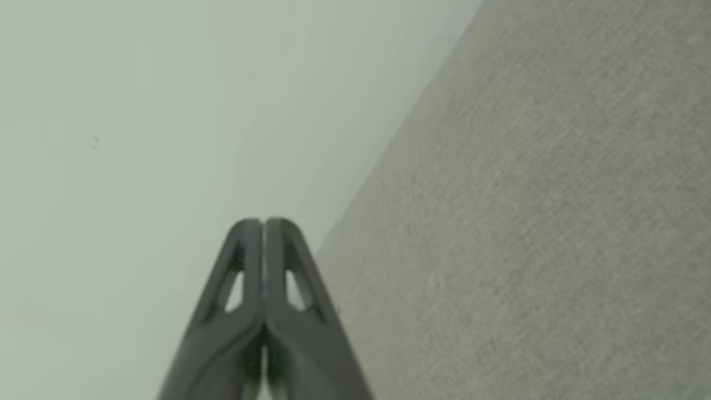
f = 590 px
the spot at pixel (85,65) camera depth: 593 millimeters
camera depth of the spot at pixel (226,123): 647 millimeters
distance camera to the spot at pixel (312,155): 679 millimeters
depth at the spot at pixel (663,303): 194 millimeters
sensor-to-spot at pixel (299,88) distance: 626 millimeters
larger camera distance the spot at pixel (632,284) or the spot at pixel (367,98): the spot at pixel (367,98)
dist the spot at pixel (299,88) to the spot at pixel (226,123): 93 millimeters
